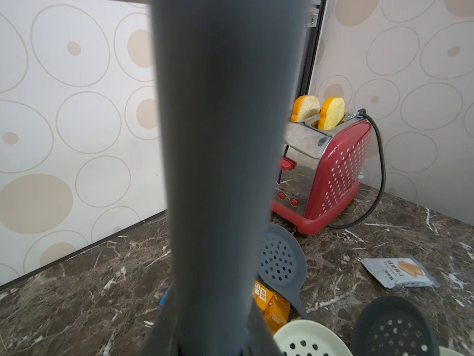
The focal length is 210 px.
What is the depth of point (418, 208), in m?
0.506
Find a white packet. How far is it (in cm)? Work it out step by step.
Pixel: (401, 272)
Endpoints: (398, 257), (398, 286)
Size in pixels = 286 - 257 = 29 px
True size ≈ 5.0 cm
Distance from the camera = focal length × true size / size in pixels = 210 × 5.0 / 29 = 36.2 cm
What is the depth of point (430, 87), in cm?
49.9
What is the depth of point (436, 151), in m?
0.520
